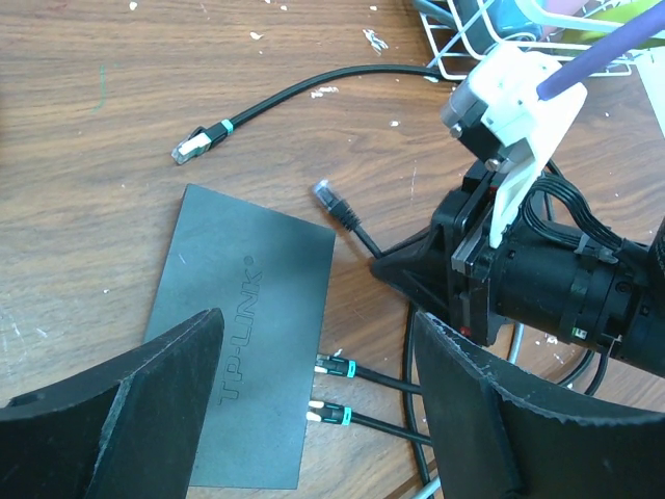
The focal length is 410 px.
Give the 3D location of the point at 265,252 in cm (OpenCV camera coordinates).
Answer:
(-4.5, 0.0, 24.8)

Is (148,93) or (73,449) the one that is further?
(148,93)

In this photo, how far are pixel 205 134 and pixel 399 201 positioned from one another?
0.16m

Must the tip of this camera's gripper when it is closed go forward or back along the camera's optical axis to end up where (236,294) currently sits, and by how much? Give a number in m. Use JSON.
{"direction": "forward", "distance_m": 0.086}

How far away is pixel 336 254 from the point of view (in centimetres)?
30.0

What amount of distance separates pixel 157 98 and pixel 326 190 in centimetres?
12.9

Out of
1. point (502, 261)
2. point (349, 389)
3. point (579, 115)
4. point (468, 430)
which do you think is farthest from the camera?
point (579, 115)

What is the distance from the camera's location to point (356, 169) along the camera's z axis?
0.33m

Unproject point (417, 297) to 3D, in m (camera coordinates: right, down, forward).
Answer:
(0.054, 0.031, 0.281)

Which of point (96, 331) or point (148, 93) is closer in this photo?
point (96, 331)

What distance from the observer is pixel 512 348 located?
36.2 cm

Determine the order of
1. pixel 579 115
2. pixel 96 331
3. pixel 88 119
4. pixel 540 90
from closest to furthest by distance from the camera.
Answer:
pixel 540 90 < pixel 96 331 < pixel 88 119 < pixel 579 115

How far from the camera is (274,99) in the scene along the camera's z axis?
0.974 feet

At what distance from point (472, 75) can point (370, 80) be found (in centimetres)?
22.1

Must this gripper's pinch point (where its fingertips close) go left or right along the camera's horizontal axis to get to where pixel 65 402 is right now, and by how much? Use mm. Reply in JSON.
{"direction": "left", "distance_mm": 39}

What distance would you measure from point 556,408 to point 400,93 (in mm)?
346

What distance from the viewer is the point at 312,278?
0.852 ft

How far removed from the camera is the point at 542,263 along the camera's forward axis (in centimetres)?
19.3

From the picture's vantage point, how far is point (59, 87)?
237mm

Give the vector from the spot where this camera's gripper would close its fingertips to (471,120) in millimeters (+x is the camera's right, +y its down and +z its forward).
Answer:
(60, -76, 10)

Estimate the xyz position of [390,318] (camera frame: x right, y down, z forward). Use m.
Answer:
(0.039, 0.050, 0.310)

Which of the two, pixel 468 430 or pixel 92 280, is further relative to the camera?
pixel 92 280

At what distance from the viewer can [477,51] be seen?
1.161ft

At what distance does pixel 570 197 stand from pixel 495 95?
80 millimetres

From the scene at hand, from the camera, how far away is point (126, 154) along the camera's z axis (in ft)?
0.81

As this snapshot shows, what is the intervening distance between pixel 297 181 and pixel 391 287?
4.25 inches

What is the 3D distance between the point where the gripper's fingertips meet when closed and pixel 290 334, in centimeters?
10.2
